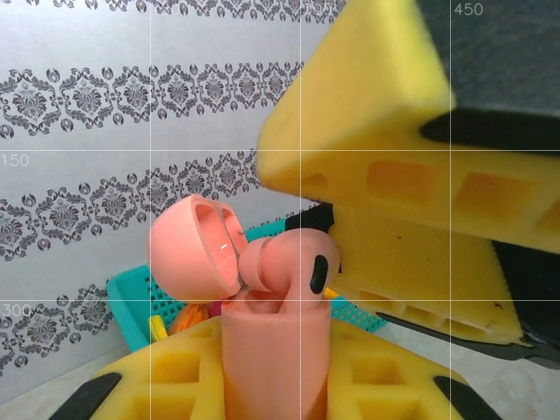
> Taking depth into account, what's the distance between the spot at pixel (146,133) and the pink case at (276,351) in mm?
465 mm
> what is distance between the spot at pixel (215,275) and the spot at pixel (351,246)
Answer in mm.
45 mm
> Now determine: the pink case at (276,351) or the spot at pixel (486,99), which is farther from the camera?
The pink case at (276,351)
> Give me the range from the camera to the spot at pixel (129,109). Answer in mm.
450 mm
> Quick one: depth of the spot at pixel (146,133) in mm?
467 mm
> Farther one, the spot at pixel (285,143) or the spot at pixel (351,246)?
The spot at pixel (351,246)
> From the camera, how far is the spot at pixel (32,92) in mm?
383 mm
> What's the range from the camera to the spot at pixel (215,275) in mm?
59 mm
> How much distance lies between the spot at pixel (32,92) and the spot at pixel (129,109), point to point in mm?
106 mm
